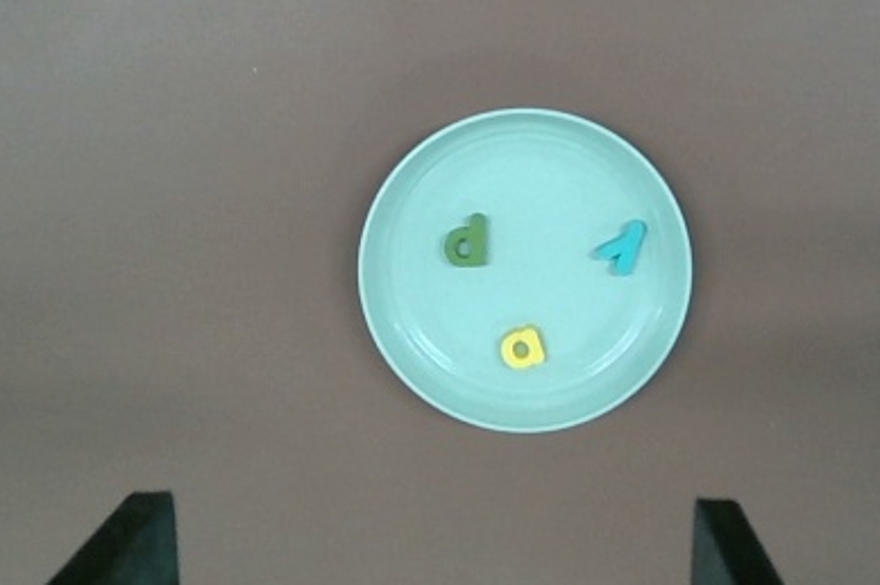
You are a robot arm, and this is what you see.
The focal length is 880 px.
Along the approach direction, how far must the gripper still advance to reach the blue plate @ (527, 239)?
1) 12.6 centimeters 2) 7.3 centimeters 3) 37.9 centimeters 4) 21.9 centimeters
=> 3
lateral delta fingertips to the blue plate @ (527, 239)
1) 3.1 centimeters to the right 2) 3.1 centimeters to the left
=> 1
